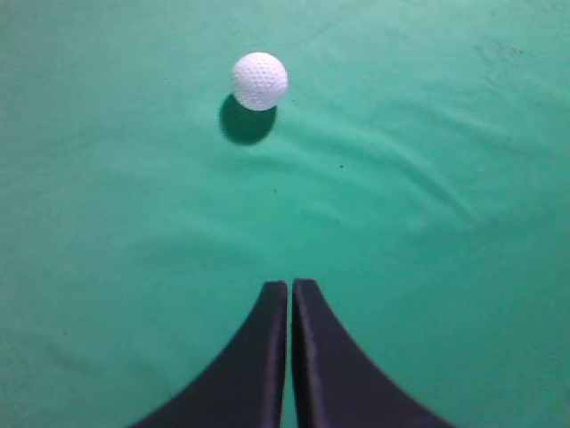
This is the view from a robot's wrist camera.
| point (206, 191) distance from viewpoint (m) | 0.301 |
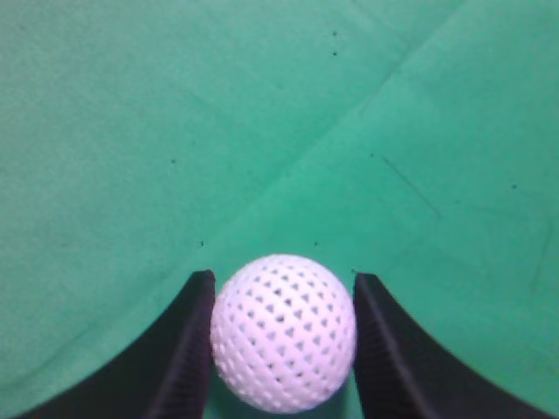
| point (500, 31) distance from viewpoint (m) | 0.139 |
